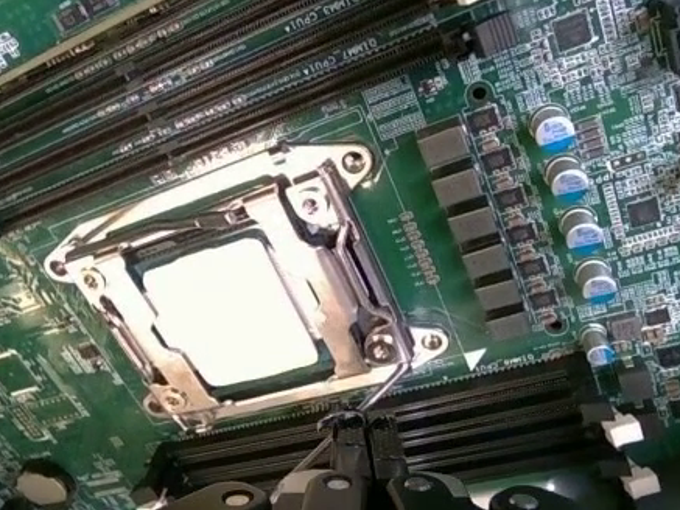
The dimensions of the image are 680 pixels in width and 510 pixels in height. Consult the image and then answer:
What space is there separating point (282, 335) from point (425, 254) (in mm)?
45

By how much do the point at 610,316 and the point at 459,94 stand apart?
0.071 m

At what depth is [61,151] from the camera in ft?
0.508

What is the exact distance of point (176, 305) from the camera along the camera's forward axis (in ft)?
0.549

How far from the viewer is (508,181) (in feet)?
0.474

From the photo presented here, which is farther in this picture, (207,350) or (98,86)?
(207,350)

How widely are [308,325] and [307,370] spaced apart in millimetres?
19

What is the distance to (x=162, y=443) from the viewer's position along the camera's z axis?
0.208 metres

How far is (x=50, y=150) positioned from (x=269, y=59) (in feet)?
0.211

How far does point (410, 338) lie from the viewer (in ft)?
0.555

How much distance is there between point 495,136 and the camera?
0.140 m

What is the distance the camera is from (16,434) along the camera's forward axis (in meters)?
0.219

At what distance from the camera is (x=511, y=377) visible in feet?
0.558

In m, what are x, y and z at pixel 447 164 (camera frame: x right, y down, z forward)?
(0.025, -0.021, 0.143)

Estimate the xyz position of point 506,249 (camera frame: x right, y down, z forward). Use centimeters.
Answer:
(4.0, -0.1, 15.1)

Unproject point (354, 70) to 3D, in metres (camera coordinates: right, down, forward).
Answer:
(0.003, -0.041, 0.135)

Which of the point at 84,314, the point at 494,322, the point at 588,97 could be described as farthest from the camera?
the point at 84,314

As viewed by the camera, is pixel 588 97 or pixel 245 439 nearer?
pixel 588 97

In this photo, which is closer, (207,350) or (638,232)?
(638,232)

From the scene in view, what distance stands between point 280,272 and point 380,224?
0.028 meters

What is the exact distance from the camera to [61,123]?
15.1 centimetres

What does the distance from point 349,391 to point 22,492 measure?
5.57 inches

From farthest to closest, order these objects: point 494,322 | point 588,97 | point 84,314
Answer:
point 84,314 → point 494,322 → point 588,97
